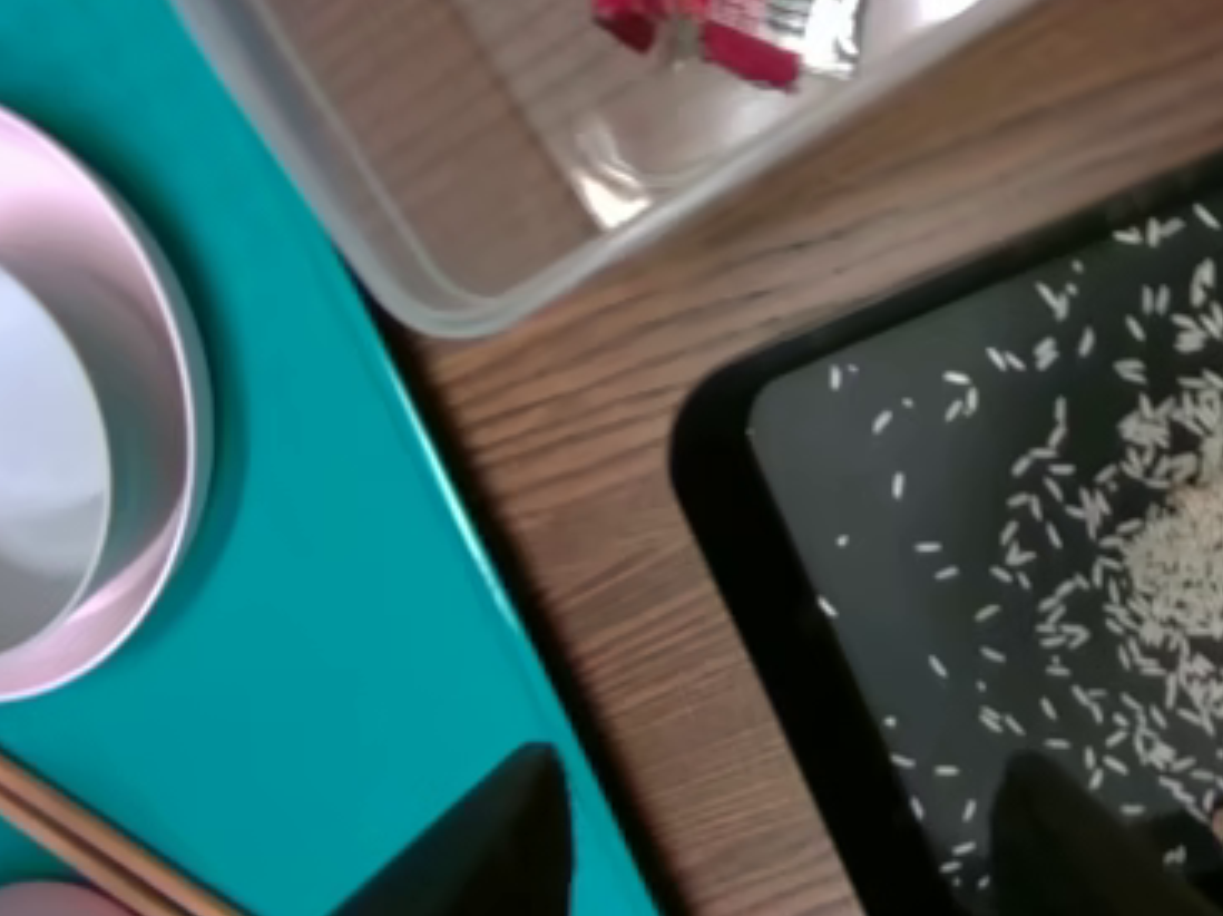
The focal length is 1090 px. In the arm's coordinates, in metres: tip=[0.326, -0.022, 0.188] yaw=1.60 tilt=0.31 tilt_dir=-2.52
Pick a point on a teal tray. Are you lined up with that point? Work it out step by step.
Teal tray: pixel (322, 693)
Where the gripper would land: (911, 417)
Gap right in the image: about -0.179 m
Gap up in the image: about -0.094 m
Image right, in the arm's axes = (cos(yaw), sin(yaw)) = (cos(1.60), sin(1.60)) = (-0.029, 1.000)
Image up, in the arm's axes = (-sin(yaw), cos(yaw)) = (-1.000, -0.029)
Move = gap right * image right + gap up * image up = -0.179 * (-0.029, 1.000) + (-0.094) * (-1.000, -0.029) = (0.099, -0.176) m
Goal = tip + move = (0.326, -0.022) + (0.099, -0.176) = (0.425, -0.198) m
Distance to move = sqrt(0.099^2 + (-0.176)^2) = 0.202 m
Lined up (within 0.02 m)? 0.202 >= 0.02, so no
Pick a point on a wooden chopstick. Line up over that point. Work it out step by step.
Wooden chopstick: pixel (31, 804)
Where the gripper would land: (911, 417)
Gap right in the image: about -0.287 m
Gap up in the image: about -0.141 m
Image right, in the arm's axes = (cos(yaw), sin(yaw)) = (cos(1.60), sin(1.60)) = (-0.029, 1.000)
Image up, in the arm's axes = (-sin(yaw), cos(yaw)) = (-1.000, -0.029)
Move = gap right * image right + gap up * image up = -0.287 * (-0.029, 1.000) + (-0.141) * (-1.000, -0.029) = (0.149, -0.283) m
Goal = tip + move = (0.326, -0.022) + (0.149, -0.283) = (0.475, -0.305) m
Distance to move = sqrt(0.149^2 + (-0.283)^2) = 0.320 m
Lined up to begin with (within 0.02 m)? 0.320 >= 0.02, so no
